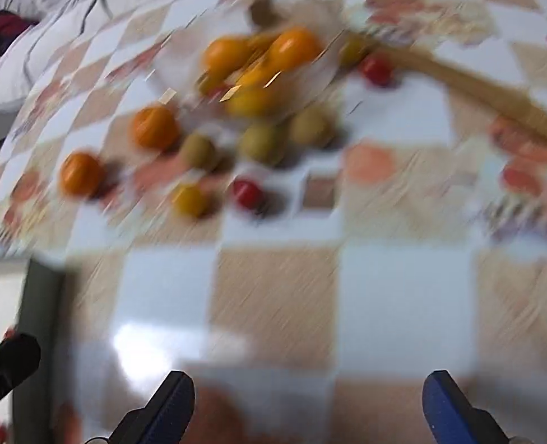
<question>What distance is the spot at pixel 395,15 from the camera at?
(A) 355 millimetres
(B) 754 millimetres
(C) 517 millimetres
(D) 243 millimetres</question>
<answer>(D)</answer>
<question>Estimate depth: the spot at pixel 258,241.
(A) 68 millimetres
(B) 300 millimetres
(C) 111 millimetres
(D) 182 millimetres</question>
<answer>(D)</answer>
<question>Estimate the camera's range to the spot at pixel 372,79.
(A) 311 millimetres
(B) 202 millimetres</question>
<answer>(B)</answer>
